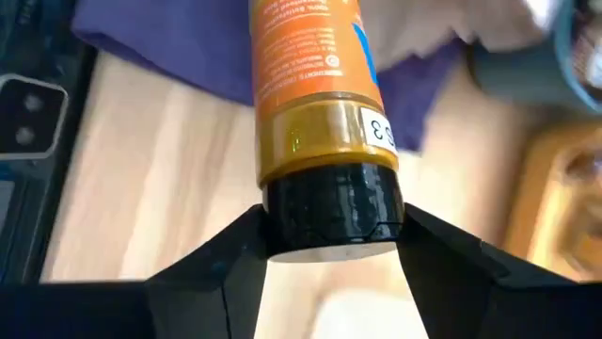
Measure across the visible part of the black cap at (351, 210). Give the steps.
True span ≈ 3.8 cm
Endpoints: (270, 218), (402, 206)
Apparent span = √((402 - 270)² + (218 - 206)²) = 133 px
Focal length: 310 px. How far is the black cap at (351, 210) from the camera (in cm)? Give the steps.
Distance = focal length × true span / apparent span = 310 × 3.8 / 133 = 8.9 cm
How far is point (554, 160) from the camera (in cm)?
20.7
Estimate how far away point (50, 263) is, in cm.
20.7
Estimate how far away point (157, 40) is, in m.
0.18
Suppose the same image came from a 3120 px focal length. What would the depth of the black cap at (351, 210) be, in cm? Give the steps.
Distance = focal length × true span / apparent span = 3120 × 3.8 / 133 = 89.1 cm
